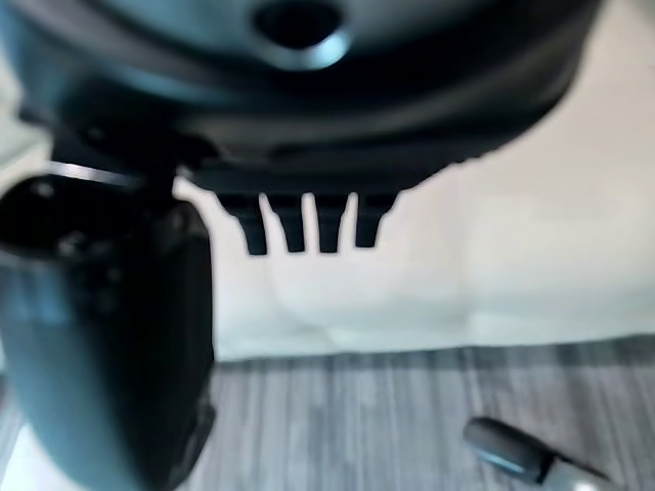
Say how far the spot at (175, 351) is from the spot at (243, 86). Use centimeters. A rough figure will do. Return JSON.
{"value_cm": 7}

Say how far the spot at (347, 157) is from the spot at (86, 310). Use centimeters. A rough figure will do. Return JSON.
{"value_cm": 6}

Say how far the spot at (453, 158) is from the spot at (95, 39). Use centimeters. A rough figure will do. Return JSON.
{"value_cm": 6}

